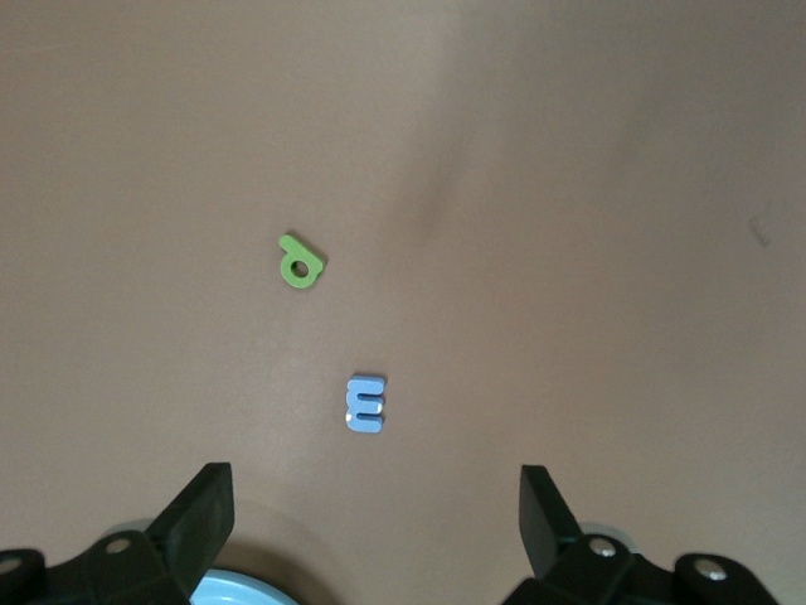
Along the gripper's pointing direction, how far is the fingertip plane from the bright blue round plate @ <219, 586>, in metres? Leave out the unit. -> 0.181
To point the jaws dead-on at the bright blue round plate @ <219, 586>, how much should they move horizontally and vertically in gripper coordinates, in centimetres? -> 12.9 to the left and 16.1 down
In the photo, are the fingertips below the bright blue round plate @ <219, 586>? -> no
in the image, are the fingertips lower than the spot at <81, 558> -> no
